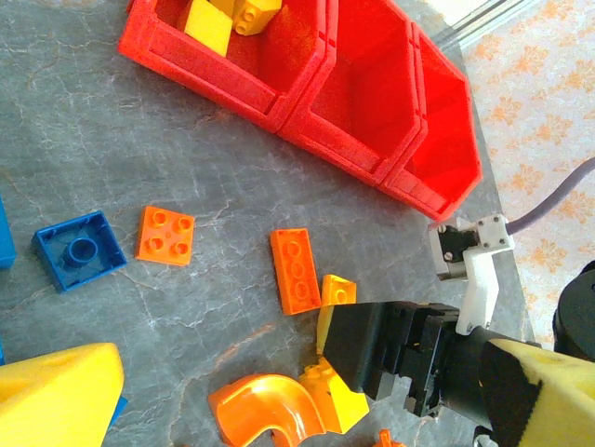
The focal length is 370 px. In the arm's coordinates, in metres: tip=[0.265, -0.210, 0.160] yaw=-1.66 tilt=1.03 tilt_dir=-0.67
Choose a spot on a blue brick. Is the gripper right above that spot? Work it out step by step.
Blue brick: pixel (79, 250)
Where the gripper would land: (116, 359)
Gap right in the image ≈ -0.031 m
Gap up in the image ≈ 0.052 m
Image right, in the arm's axes = (cos(yaw), sin(yaw)) = (cos(-1.66), sin(-1.66)) = (-0.089, -0.996)
Image up, in the arm's axes = (-sin(yaw), cos(yaw)) = (0.996, -0.089)
Move = gap right · image right + gap up · image up = -0.031 · (-0.089, -0.996) + 0.052 · (0.996, -0.089) = (0.055, 0.026) m
Target = tip + move = (0.265, -0.210) + (0.055, 0.026) = (0.320, -0.184) m
Length of the move = √(0.055² + 0.026²) = 0.061 m
Lined up (within 0.02 m)? 0.061 ≥ 0.02, so no
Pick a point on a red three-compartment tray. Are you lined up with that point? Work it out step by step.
Red three-compartment tray: pixel (307, 88)
Where the gripper would land: (116, 359)
Gap right in the image ≈ 0.085 m
Gap up in the image ≈ 0.185 m
Image right, in the arm's axes = (cos(yaw), sin(yaw)) = (cos(-1.66), sin(-1.66)) = (-0.089, -0.996)
Image up, in the arm's axes = (-sin(yaw), cos(yaw)) = (0.996, -0.089)
Move = gap right · image right + gap up · image up = 0.085 · (-0.089, -0.996) + 0.185 · (0.996, -0.089) = (0.177, -0.101) m
Target = tip + move = (0.265, -0.210) + (0.177, -0.101) = (0.442, -0.311) m
Length of the move = √(0.177² + (-0.101)²) = 0.204 m
Lined up (within 0.02 m)? 0.204 ≥ 0.02, so no
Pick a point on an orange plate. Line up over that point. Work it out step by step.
Orange plate: pixel (165, 236)
Where the gripper would land: (116, 359)
Gap right in the image ≈ 0.015 m
Gap up in the image ≈ 0.071 m
Image right, in the arm's axes = (cos(yaw), sin(yaw)) = (cos(-1.66), sin(-1.66)) = (-0.089, -0.996)
Image up, in the arm's axes = (-sin(yaw), cos(yaw)) = (0.996, -0.089)
Move = gap right · image right + gap up · image up = 0.015 · (-0.089, -0.996) + 0.071 · (0.996, -0.089) = (0.069, -0.021) m
Target = tip + move = (0.265, -0.210) + (0.069, -0.021) = (0.334, -0.231) m
Length of the move = √(0.069² + (-0.021)²) = 0.072 m
Already lined up (within 0.02 m)? 0.072 ≥ 0.02, so no
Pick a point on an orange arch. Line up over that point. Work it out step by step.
Orange arch: pixel (265, 414)
Where the gripper would land: (116, 359)
Gap right in the image ≈ 0.093 m
Gap up in the image ≈ -0.035 m
Image right, in the arm's axes = (cos(yaw), sin(yaw)) = (cos(-1.66), sin(-1.66)) = (-0.089, -0.996)
Image up, in the arm's axes = (-sin(yaw), cos(yaw)) = (0.996, -0.089)
Move = gap right · image right + gap up · image up = 0.093 · (-0.089, -0.996) + (-0.035) · (0.996, -0.089) = (-0.043, -0.090) m
Target = tip + move = (0.265, -0.210) + (-0.043, -0.090) = (0.222, -0.300) m
Length of the move = √((-0.043)² + (-0.090)²) = 0.100 m
Already lined up (within 0.02 m)? 0.100 ≥ 0.02, so no
